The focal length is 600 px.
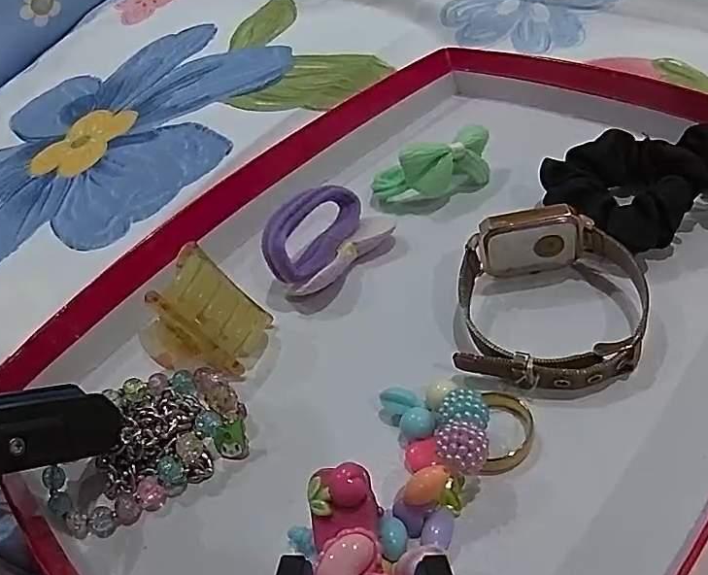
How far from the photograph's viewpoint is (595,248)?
183 mm

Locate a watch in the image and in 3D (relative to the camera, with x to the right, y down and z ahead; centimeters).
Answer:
(548, 298), at (6.2, 0.2, 18.6)

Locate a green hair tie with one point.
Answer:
[431, 167]

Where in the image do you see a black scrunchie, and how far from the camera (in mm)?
(645, 177), 196 mm

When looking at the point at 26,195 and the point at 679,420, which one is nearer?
the point at 679,420

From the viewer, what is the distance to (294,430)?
0.563 feet

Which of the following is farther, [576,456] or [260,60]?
[260,60]

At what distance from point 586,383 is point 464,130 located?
0.132m

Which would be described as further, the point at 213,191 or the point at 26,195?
the point at 26,195

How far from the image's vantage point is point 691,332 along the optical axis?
161 mm

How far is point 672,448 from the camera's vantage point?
0.443ft

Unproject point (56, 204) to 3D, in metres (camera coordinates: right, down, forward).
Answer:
(-0.173, -0.056, 0.322)

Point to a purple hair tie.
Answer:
(315, 230)

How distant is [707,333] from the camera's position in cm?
16.0

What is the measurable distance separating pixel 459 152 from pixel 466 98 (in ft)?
0.266

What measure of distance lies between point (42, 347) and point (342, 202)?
129mm

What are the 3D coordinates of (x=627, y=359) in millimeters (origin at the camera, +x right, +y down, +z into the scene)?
(76, 17, 154)

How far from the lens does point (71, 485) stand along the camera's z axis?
0.173 meters

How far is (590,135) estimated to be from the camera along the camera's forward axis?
254mm

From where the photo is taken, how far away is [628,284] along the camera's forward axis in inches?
7.14

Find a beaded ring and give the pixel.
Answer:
[460, 434]

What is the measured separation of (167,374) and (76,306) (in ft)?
0.173
